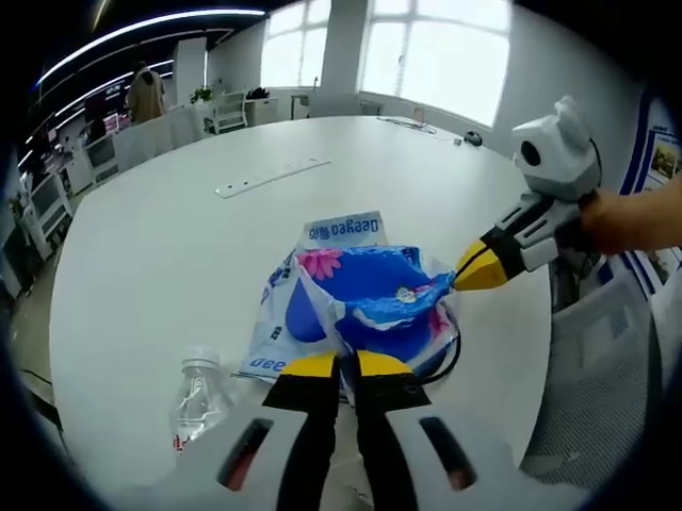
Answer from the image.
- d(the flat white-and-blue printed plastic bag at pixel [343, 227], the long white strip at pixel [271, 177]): 26.3 cm
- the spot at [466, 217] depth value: 41.5 cm
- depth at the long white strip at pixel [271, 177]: 43.8 cm
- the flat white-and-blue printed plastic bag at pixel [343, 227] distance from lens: 27.1 cm
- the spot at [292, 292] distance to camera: 21.5 cm
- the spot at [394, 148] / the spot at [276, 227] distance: 60.7 cm
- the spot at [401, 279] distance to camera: 17.5 cm
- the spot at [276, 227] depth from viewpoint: 31.4 cm
